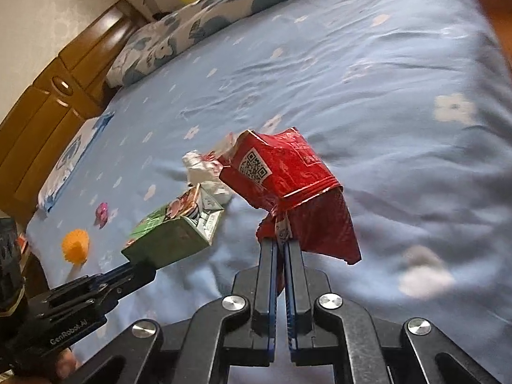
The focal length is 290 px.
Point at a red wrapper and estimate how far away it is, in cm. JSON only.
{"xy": [294, 196], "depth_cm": 12.6}
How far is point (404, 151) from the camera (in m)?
0.221
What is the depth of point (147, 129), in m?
0.786
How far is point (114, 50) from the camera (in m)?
1.686
